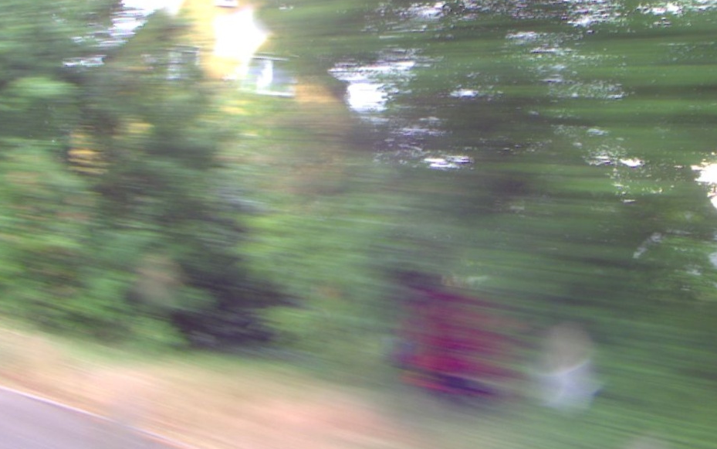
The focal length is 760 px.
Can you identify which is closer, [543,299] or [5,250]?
[543,299]

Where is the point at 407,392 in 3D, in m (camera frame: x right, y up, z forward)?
(0.52, -1.71, 7.95)

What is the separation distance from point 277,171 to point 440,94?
1.97 metres

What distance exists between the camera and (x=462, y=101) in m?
4.90

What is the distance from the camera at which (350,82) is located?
4.58 metres

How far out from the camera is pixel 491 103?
4.74 metres

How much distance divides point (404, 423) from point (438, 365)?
2280 mm

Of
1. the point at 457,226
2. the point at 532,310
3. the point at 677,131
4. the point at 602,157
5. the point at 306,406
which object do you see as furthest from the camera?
the point at 306,406

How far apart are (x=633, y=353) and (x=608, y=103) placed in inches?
73.5

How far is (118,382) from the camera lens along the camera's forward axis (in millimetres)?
6694

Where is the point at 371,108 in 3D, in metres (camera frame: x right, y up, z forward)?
(0.08, 0.66, 4.61)

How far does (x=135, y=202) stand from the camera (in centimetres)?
1221

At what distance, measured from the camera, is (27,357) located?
726 cm

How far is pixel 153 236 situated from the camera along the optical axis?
11.1 meters

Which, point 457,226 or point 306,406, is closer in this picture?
point 457,226

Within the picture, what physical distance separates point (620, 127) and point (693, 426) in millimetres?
1878

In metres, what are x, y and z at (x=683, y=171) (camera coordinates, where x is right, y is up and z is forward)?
(1.60, 0.25, 3.72)

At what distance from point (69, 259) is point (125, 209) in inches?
98.2

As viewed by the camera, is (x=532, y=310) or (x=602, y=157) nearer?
(x=602, y=157)

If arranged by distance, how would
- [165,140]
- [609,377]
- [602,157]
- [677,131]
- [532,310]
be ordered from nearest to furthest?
[677,131], [602,157], [609,377], [532,310], [165,140]

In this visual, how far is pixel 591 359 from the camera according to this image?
4.80m

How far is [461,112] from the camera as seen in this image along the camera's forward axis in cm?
476

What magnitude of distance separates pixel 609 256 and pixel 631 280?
256 millimetres
